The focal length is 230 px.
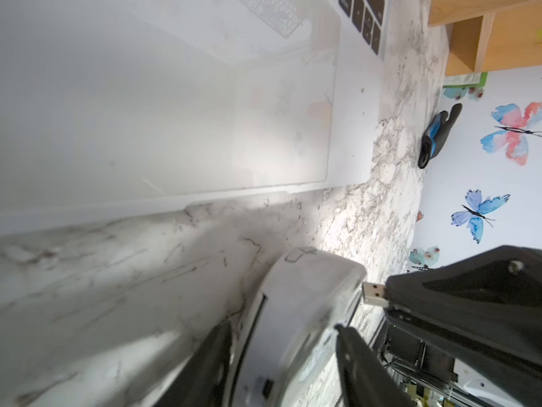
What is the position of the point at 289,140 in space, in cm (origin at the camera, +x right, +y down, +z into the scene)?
(0.9, -2.8, 11.0)

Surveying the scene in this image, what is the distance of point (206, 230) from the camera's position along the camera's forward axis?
0.09m

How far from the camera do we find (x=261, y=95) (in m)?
0.09

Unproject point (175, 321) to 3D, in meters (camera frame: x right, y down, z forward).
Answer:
(-0.036, 0.042, 0.088)

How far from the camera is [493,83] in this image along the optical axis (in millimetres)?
583

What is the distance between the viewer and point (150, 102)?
6.3cm

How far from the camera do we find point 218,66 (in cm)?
7.6

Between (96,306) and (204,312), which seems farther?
(204,312)

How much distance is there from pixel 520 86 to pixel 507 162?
17.9 centimetres

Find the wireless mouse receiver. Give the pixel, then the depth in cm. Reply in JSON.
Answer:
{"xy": [376, 293], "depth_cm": 9.7}

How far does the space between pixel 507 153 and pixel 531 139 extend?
51 mm

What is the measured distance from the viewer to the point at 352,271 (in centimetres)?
10.4

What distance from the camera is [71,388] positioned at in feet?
0.22

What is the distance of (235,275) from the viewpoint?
0.11 meters

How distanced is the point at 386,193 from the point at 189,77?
31.0cm

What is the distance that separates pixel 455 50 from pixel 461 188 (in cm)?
34.4

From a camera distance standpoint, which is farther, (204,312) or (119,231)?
(204,312)

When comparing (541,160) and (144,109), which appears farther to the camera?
(541,160)
